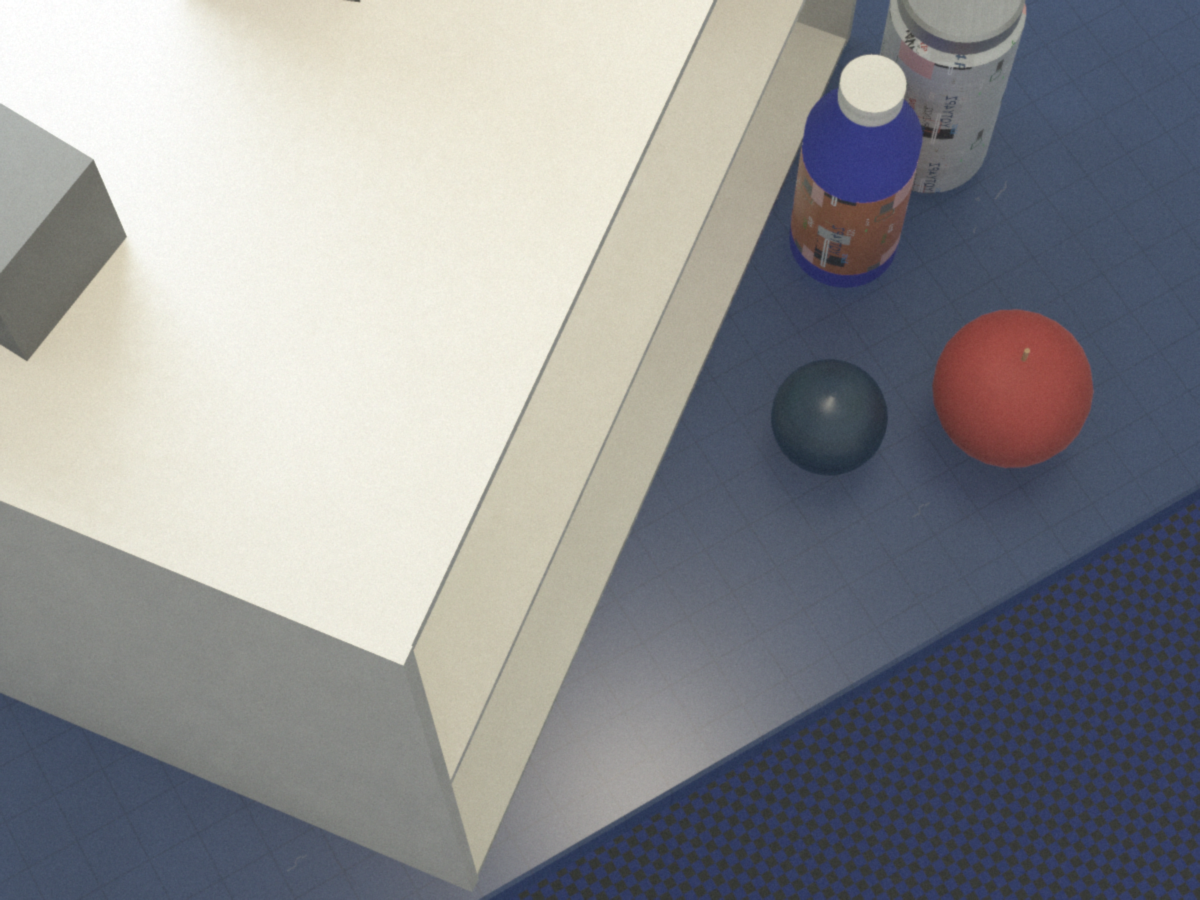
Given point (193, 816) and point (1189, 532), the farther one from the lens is point (1189, 532).
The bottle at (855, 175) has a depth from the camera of 111.0 centimetres.
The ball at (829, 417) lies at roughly 113.1 centimetres from the camera.
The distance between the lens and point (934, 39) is 110.0 centimetres.
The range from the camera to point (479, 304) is 80.3 centimetres.
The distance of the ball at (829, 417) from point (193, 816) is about 35.4 centimetres.
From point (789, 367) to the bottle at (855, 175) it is 12.7 centimetres.
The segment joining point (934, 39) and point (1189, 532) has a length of 108.6 centimetres.
